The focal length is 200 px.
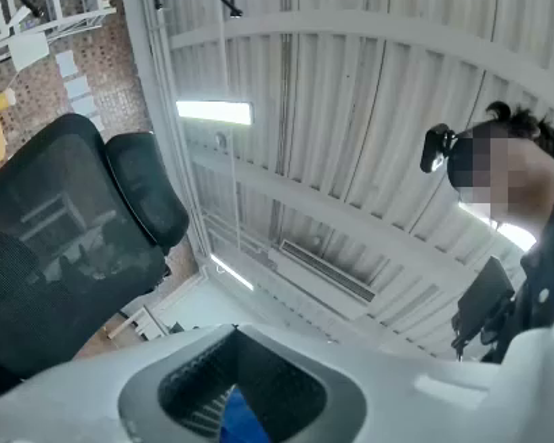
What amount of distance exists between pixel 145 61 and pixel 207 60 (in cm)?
88.9

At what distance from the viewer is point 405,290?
2268 millimetres

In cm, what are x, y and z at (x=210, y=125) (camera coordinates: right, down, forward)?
(-80.4, -123.8, 235.0)

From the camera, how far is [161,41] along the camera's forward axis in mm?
1659

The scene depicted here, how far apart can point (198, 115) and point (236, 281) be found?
3.080 meters

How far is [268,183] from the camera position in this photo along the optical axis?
2.384 meters

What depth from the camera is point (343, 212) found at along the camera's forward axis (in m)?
2.108

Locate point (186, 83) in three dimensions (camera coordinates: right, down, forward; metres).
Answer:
(-1.098, -1.826, 2.165)

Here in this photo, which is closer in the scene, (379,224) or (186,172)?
(379,224)

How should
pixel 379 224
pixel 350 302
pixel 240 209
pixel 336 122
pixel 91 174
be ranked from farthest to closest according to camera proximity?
pixel 240 209 → pixel 350 302 → pixel 379 224 → pixel 336 122 → pixel 91 174

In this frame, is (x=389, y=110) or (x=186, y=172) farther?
(x=186, y=172)

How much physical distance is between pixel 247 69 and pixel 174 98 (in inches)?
40.77

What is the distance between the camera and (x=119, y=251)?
43.6 centimetres

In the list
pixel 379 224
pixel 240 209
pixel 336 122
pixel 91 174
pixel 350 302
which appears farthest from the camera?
pixel 240 209

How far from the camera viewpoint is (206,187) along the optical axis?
317.2cm

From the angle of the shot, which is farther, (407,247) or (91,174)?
(407,247)

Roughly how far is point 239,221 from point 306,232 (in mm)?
1161

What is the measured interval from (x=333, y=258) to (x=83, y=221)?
269.0cm

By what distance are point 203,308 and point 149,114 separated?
3.540 m

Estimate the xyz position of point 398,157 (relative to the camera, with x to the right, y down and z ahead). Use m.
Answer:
(1.039, -0.519, 1.632)

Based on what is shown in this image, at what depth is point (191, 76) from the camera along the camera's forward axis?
2.062 m

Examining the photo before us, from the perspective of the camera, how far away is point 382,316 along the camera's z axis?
2.722 meters

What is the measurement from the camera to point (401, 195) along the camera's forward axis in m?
1.797
